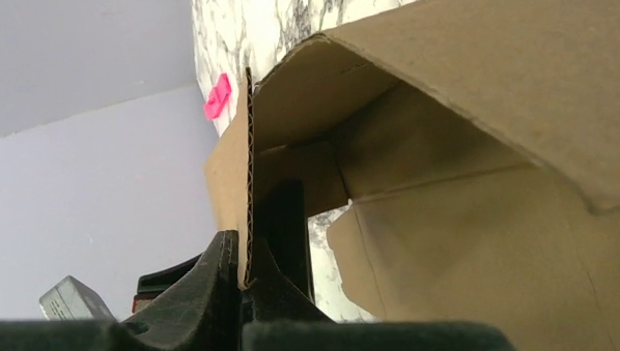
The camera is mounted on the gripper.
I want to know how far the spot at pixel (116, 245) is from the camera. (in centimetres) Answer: 70.4 centimetres
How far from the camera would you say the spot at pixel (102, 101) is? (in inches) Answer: 31.4 inches
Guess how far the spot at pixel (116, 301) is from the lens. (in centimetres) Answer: 66.5 centimetres
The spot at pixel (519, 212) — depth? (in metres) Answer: 0.175 metres
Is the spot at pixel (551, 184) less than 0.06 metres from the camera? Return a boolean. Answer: false
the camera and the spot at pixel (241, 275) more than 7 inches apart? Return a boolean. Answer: false
